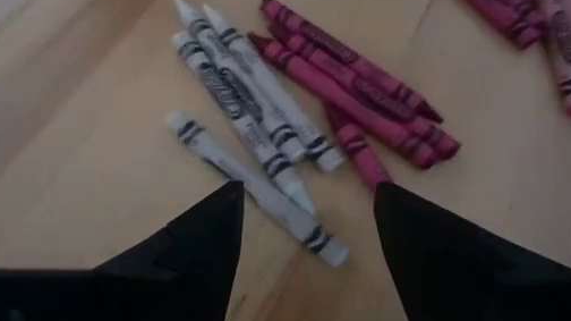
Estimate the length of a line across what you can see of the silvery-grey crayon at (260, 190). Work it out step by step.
Actual size ≈ 8.4 cm
Opposite edges: (170, 114), (343, 261)
Apparent size = √((343 − 170)² + (261 − 114)²) = 227 px
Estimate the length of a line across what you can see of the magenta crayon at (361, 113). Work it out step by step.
Actual size ≈ 9.2 cm
Opposite edges: (249, 34), (434, 164)
Apparent size = √((434 − 249)² + (164 − 34)²) = 226 px
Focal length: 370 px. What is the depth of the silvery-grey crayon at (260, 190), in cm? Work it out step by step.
Depth = focal length × actual size ÷ apparent size = 370 × 8.4 ÷ 227 = 13.7 cm
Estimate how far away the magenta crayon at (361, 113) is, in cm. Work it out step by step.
Depth = focal length × actual size ÷ apparent size = 370 × 9.2 ÷ 226 = 15.1 cm
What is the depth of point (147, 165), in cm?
13.9
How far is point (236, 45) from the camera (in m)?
0.153
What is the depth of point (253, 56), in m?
0.152
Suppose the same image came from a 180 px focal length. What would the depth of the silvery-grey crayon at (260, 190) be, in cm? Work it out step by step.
Depth = focal length × actual size ÷ apparent size = 180 × 8.4 ÷ 227 = 6.7 cm
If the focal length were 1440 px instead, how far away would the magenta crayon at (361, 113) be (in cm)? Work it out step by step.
Depth = focal length × actual size ÷ apparent size = 1440 × 9.2 ÷ 226 = 58.6 cm
